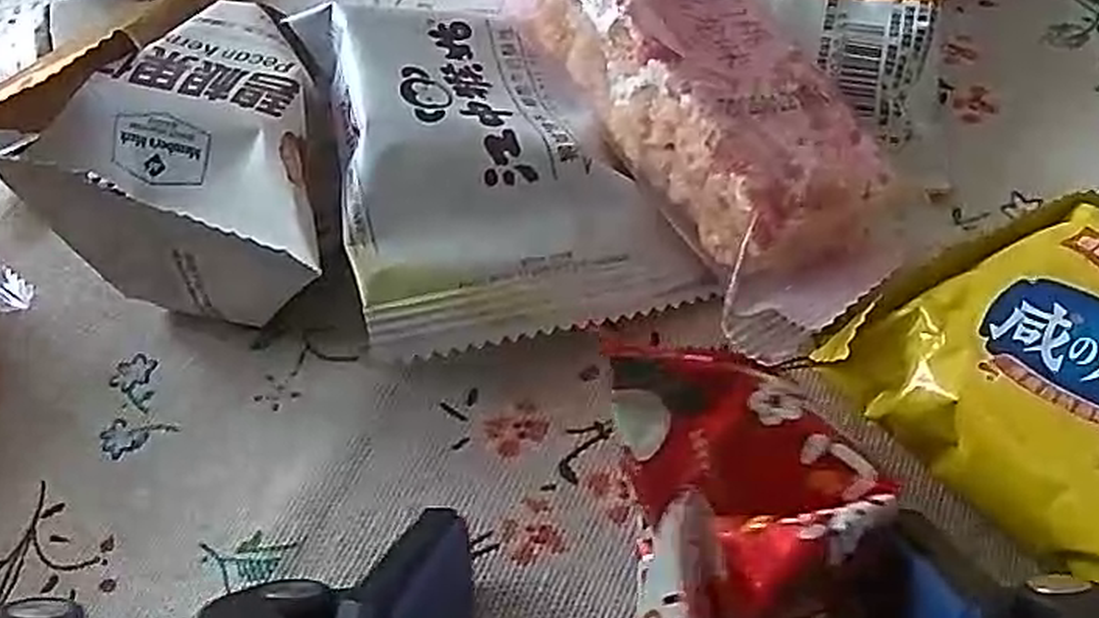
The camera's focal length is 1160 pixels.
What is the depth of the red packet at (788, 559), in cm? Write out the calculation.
True size ~ 2.6 cm
Opposite edges: (639, 575), (879, 550)
Size in pixels = sqrt((879 - 639)**2 + (575 - 550)**2) = 241 px
Distance from the camera = focal length * true size / size in pixels = 1160 * 2.6 / 241 = 12.5 cm
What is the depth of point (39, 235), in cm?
22.6
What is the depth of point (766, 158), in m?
0.182
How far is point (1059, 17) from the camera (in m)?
0.255
